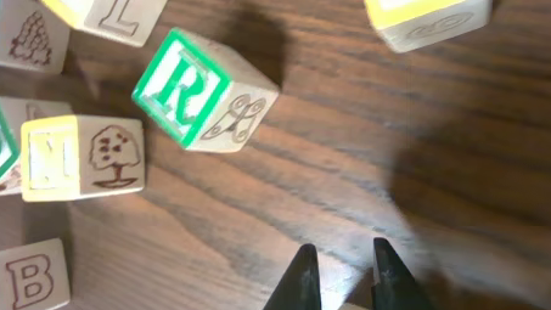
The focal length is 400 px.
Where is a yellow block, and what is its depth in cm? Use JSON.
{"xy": [49, 134], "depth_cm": 14.4}
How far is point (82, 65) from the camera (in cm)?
18.2
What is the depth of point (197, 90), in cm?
12.2
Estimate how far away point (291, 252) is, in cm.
14.2
